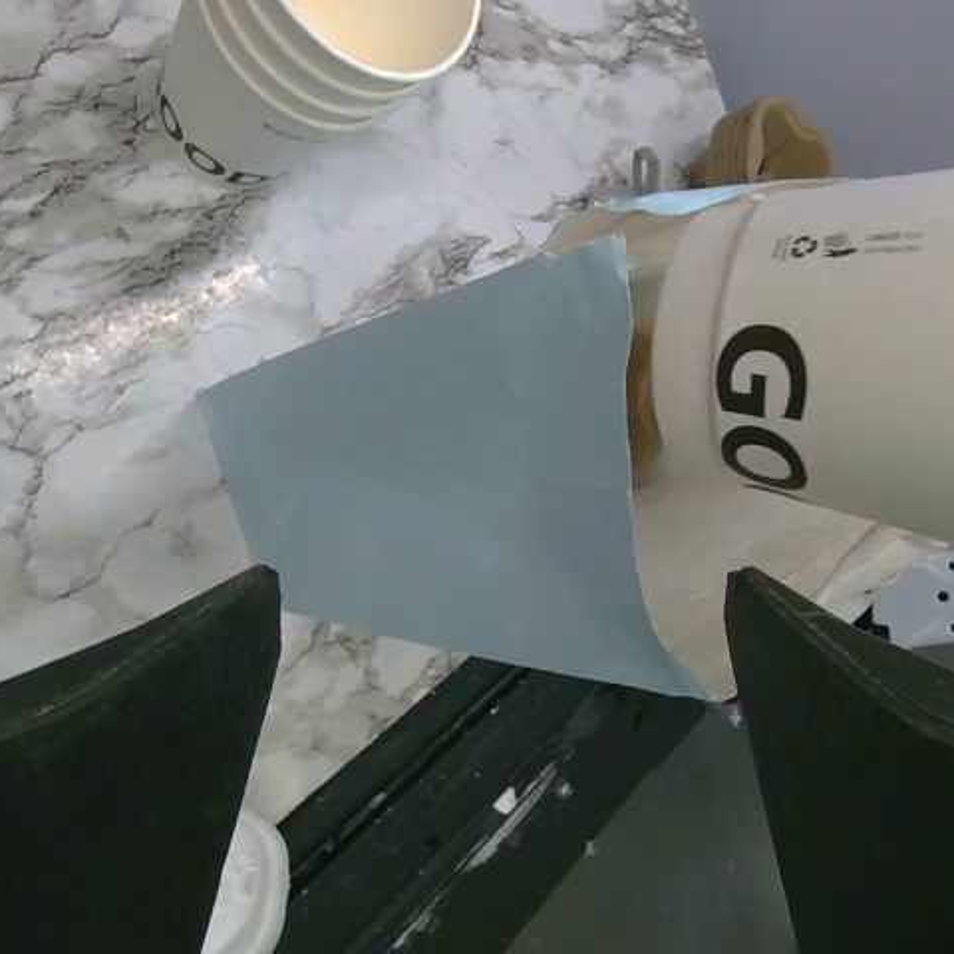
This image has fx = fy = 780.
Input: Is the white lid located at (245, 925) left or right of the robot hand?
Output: left
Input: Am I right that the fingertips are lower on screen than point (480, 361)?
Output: yes
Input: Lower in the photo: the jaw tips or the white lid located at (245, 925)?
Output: the white lid located at (245, 925)
